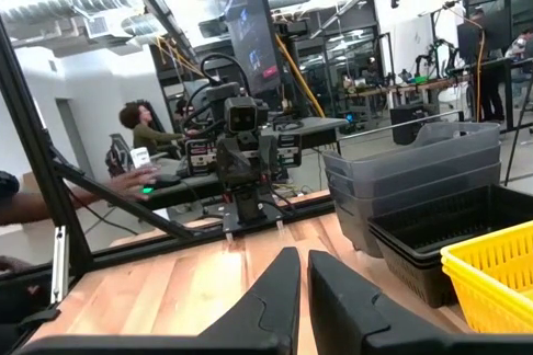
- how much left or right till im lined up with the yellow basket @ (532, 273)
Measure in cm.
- 27.2 centimetres right.
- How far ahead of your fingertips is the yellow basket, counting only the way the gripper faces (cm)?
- 23.6 centimetres.
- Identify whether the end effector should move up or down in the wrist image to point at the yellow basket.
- Down.
